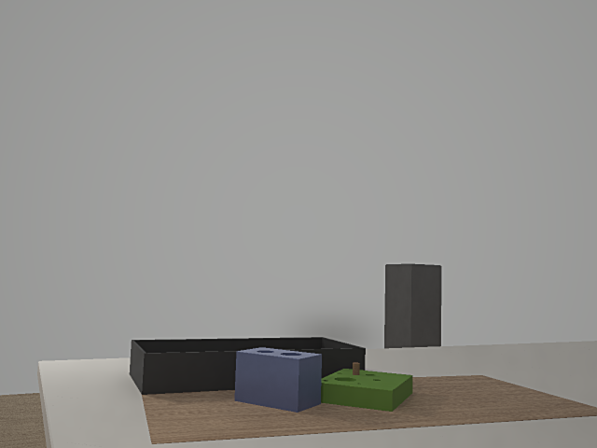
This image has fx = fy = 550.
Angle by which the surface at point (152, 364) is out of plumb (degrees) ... 0
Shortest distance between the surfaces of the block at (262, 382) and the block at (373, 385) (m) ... 0.007
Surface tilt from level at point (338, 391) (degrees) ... 90
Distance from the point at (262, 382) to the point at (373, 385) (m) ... 0.167
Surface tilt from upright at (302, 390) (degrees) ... 0
